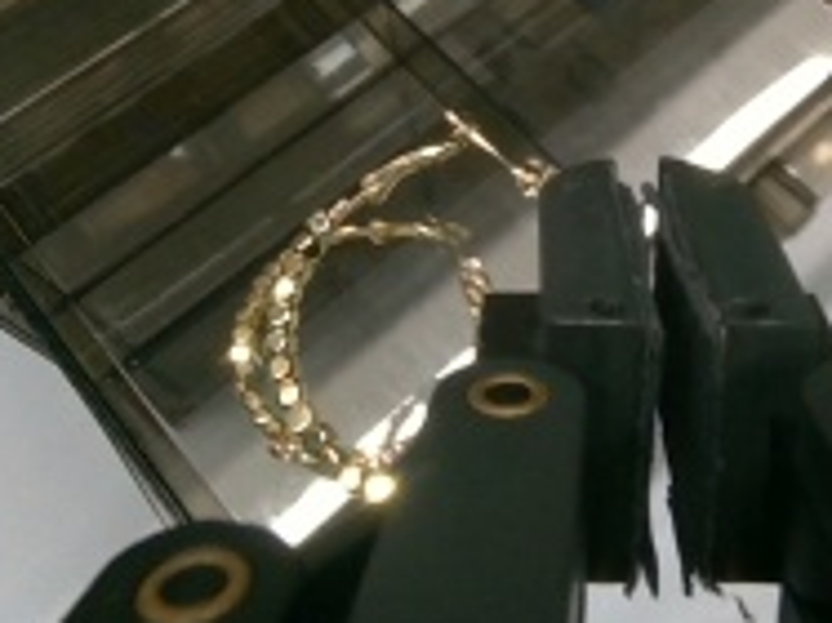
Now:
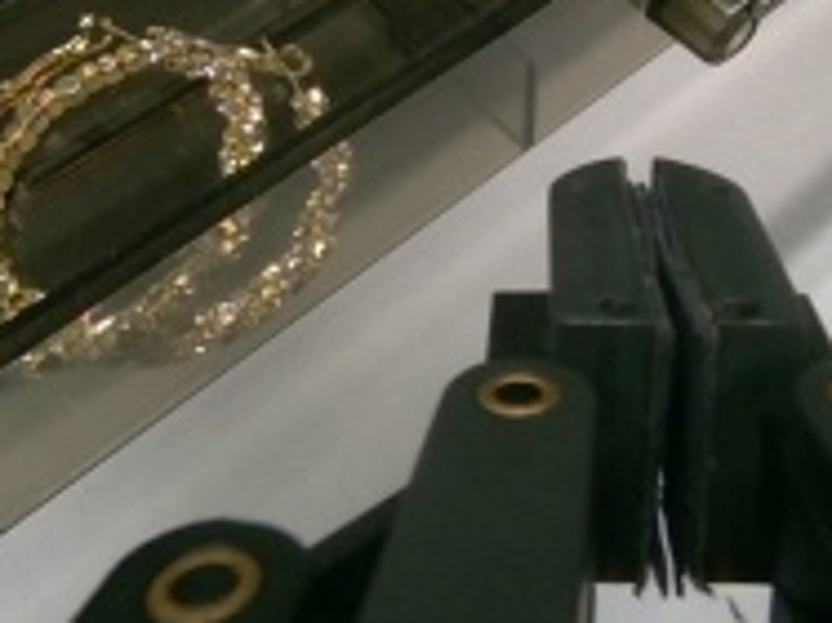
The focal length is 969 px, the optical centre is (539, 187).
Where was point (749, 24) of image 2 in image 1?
[810, 218]
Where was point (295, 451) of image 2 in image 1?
hidden
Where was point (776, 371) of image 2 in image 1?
on the gripper
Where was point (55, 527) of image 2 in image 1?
hidden
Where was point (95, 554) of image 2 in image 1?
hidden
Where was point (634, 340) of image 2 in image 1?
on the gripper
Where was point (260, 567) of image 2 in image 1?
on the gripper
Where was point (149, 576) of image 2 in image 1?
on the gripper
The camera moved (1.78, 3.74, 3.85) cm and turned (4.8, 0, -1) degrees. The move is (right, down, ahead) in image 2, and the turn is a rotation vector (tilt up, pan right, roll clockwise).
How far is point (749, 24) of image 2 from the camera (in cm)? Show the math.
Match in image 1: (810, 218)
Lens distortion: small
With the camera's turn undone = (810, 218) rotated by (-4.8, 0, 1) degrees = (810, 304)
Shift in y = 304 − 24 = 280 px
Pixels from centre = 304 − 187 = 117 px
Depth = (focal length × move down − pixels from centre × move ahead) / shift = (969 × 3.74 − 117 × 3.85) / 280 = (3624.06 − 450.45) / 280 = 3173.61 / 280 = 11.3 cm
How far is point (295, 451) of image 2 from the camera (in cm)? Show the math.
Match in image 1: hidden, so can't triangulate
Depth by eye ≈ 17.2 cm
